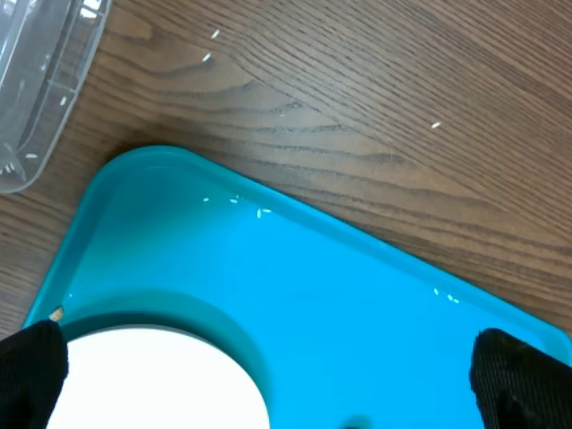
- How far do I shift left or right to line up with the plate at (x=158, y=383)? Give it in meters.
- 0.077 meters left, more or less.
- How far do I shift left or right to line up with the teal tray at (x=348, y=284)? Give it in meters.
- 0.057 meters right, more or less.
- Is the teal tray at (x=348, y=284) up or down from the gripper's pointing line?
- The gripper should go down.
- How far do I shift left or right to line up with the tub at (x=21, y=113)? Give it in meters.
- 0.142 meters left, more or less.
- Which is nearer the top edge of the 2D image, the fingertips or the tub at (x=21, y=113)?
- The tub at (x=21, y=113) is closer to the top edge than the fingertips.
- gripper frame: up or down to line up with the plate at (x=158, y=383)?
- Go down.
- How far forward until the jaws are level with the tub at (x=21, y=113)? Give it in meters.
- 0.167 meters from the fingertips.
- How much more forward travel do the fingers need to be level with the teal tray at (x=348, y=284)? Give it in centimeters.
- 18.1 centimeters or so.
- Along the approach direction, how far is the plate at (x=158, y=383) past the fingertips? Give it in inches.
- Approx. 5.3 inches.
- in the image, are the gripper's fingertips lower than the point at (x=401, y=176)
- Yes.
